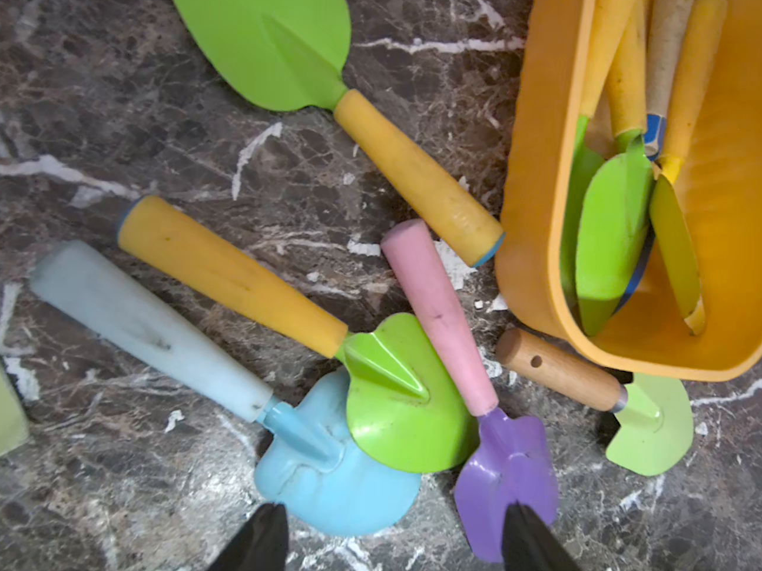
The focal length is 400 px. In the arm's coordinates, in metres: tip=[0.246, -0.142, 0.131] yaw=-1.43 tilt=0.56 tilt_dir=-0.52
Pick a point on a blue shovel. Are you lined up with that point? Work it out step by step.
Blue shovel: at (314, 472)
Spot straight below the gripper: (316, 404)
Error right in the image ≈ -0.002 m
Error up in the image ≈ -0.032 m
Image right, in the arm's axes = (cos(yaw), sin(yaw)) = (cos(-1.43), sin(-1.43)) = (0.140, -0.990)
Image up, in the arm's axes = (-sin(yaw), cos(yaw)) = (0.990, 0.140)
Move = error right · image right + error up · image up = -0.002 · (0.140, -0.990) + (-0.032) · (0.990, 0.140) = (-0.032, -0.003) m
Goal = tip + move = (0.246, -0.142) + (-0.032, -0.003) = (0.214, -0.145) m
Length of the move = √((-0.032)² + (-0.003)²) = 0.032 m
Lined up (within 0.02 m)? 0.032 ≥ 0.02, so no
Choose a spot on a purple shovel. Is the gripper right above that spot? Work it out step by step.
Purple shovel: at (507, 472)
Spot straight below the gripper: (316, 404)
Error right in the image ≈ 0.103 m
Error up in the image ≈ -0.044 m
Image right, in the arm's axes = (cos(yaw), sin(yaw)) = (cos(-1.43), sin(-1.43)) = (0.140, -0.990)
Image up, in the arm's axes = (-sin(yaw), cos(yaw)) = (0.990, 0.140)
Move = error right · image right + error up · image up = 0.103 · (0.140, -0.990) + (-0.044) · (0.990, 0.140) = (-0.029, -0.108) m
Goal = tip + move = (0.246, -0.142) + (-0.029, -0.108) = (0.217, -0.250) m
Length of the move = √((-0.029)² + (-0.108)²) = 0.112 m
Lined up (within 0.02 m)? 0.112 ≥ 0.02, so no
